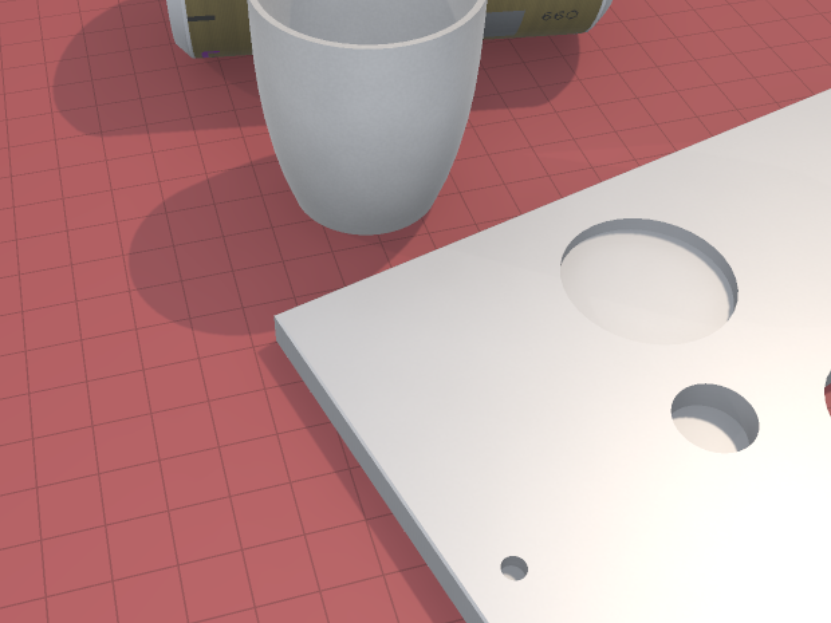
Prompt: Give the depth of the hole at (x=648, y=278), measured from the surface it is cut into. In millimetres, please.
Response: 4

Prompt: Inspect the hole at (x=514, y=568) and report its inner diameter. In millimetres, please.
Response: 5

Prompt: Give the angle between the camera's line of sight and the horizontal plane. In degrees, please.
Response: 48

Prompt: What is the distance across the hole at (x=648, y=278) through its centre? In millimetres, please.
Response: 40

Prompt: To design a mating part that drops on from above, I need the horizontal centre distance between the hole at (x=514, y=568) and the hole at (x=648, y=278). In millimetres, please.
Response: 81

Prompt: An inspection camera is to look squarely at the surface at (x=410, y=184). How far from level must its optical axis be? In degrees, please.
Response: 10

